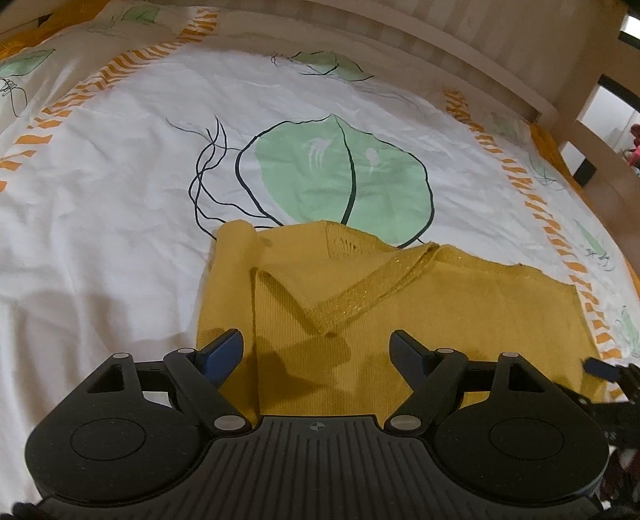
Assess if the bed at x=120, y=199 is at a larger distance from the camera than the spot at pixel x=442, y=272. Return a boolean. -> false
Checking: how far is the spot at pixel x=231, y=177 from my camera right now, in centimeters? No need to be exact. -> 28 cm
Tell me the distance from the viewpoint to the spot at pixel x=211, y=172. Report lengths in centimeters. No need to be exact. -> 28 cm
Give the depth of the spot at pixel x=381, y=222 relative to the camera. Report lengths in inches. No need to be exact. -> 12 in
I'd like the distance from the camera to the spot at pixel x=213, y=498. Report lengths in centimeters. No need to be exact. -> 4 cm
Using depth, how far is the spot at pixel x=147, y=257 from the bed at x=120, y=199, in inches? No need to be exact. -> 3 in
